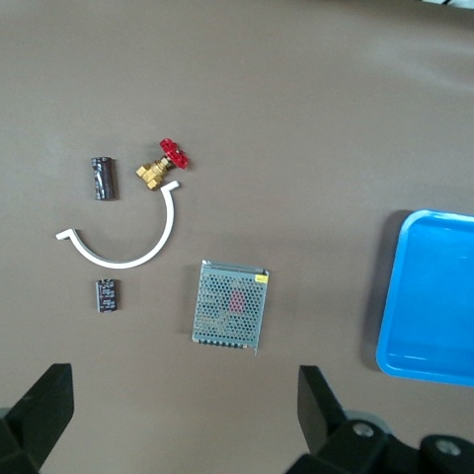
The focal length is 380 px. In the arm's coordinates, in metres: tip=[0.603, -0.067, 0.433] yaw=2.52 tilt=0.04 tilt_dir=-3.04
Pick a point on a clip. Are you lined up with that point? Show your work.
Clip: at (126, 264)
Spot straight below the gripper: (195, 263)
Error right in the image ≈ -0.103 m
Error up in the image ≈ 0.004 m
Image right, in the arm's axes = (cos(yaw), sin(yaw)) = (cos(2.52), sin(2.52)) = (-0.813, 0.582)
Image up, in the arm's axes = (-sin(yaw), cos(yaw)) = (-0.582, -0.813)
Move = error right × image right + error up × image up = -0.103 × (-0.813, 0.582) + 0.004 × (-0.582, -0.813) = (0.081, -0.063) m
Goal = tip + move = (0.603, -0.067) + (0.081, -0.063) = (0.684, -0.130) m
Length of the move = √(0.081² + (-0.063)²) = 0.103 m
Lined up (within 0.02 m)? 0.103 ≥ 0.02, so no
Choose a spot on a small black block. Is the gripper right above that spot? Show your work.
Small black block: at (108, 295)
Spot straight below the gripper: (195, 263)
Error right in the image ≈ -0.134 m
Error up in the image ≈ -0.044 m
Image right, in the arm's axes = (cos(yaw), sin(yaw)) = (cos(2.52), sin(2.52)) = (-0.813, 0.582)
Image up, in the arm's axes = (-sin(yaw), cos(yaw)) = (-0.582, -0.813)
Move = error right × image right + error up × image up = -0.134 × (-0.813, 0.582) + (-0.044) × (-0.582, -0.813) = (0.135, -0.042) m
Goal = tip + move = (0.603, -0.067) + (0.135, -0.042) = (0.738, -0.109) m
Length of the move = √(0.135² + (-0.042)²) = 0.141 m
Lined up (within 0.02 m)? 0.141 ≥ 0.02, so no
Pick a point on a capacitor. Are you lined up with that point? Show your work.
Capacitor: at (102, 178)
Spot straight below the gripper: (195, 263)
Error right in the image ≈ -0.134 m
Error up in the image ≈ 0.132 m
Image right, in the arm's axes = (cos(yaw), sin(yaw)) = (cos(2.52), sin(2.52)) = (-0.813, 0.582)
Image up, in the arm's axes = (-sin(yaw), cos(yaw)) = (-0.582, -0.813)
Move = error right × image right + error up × image up = -0.134 × (-0.813, 0.582) + 0.132 × (-0.582, -0.813) = (0.032, -0.185) m
Goal = tip + move = (0.603, -0.067) + (0.032, -0.185) = (0.635, -0.252) m
Length of the move = √(0.032² + (-0.185)²) = 0.188 m
Lined up (within 0.02 m)? 0.188 ≥ 0.02, so no
